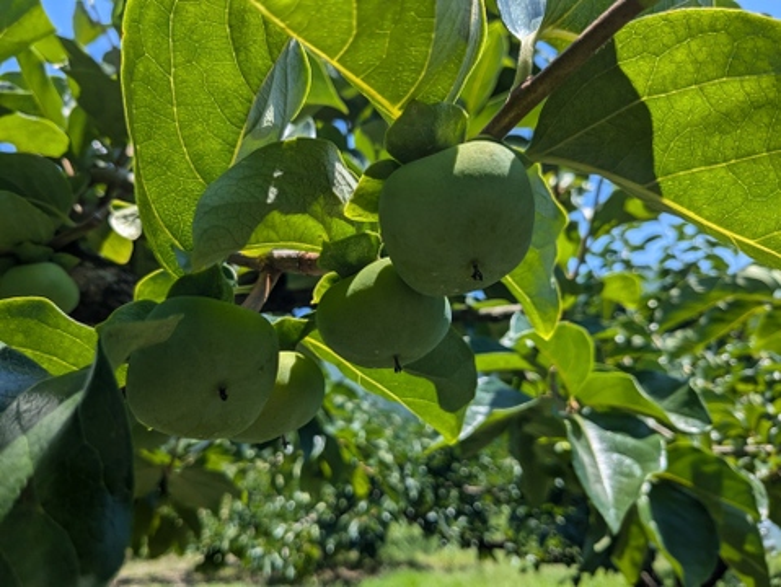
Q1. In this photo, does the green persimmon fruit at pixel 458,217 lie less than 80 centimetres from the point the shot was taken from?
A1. Yes

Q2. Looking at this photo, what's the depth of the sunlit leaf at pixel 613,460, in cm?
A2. 66.7

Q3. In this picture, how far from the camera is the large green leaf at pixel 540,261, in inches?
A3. 20.1

